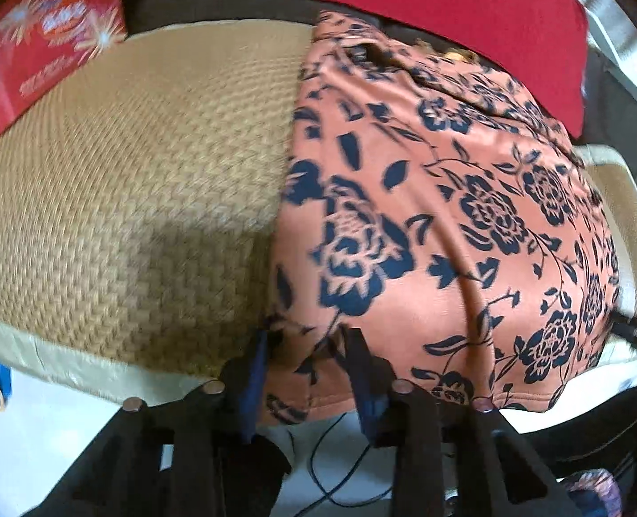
How far apart are the surface at (x=271, y=93) and the woven straw mat @ (x=127, y=205) in real space, point to point?
Around 9.9cm
In this picture, how far from the camera is the woven straw mat @ (x=127, y=205)?
Around 8.7cm
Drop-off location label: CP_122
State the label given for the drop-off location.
The drop-off location label is CP_122.
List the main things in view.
There is a floral cloth, a woven mat, a red printed package, a plain red item, a dark cable and black gripper jaws.
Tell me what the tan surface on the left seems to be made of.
Woven straw or similar fibre
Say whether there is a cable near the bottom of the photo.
Yes, a dark cable
